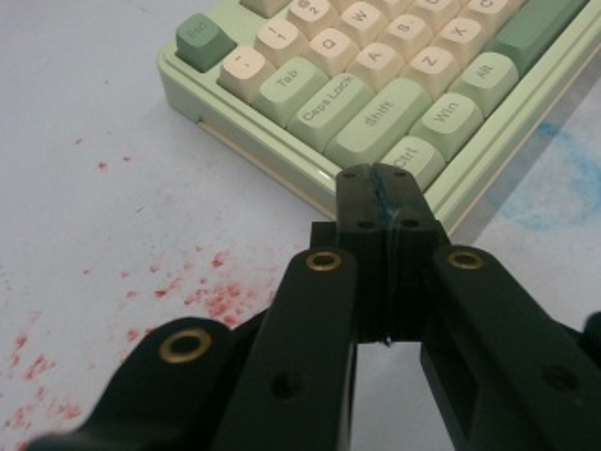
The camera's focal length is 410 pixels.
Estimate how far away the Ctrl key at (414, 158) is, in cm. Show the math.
Physical size ≈ 1.6 cm
Opposite edges: (396, 146), (436, 173)
Apparent size = sqrt((436 - 396)^2 + (173 - 146)^2) = 48 px
Distance from the camera = focal length * physical size / apparent size = 410 * 1.6 / 48 = 13.7 cm
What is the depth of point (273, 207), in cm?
16.6
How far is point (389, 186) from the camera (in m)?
0.103
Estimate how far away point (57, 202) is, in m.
0.183
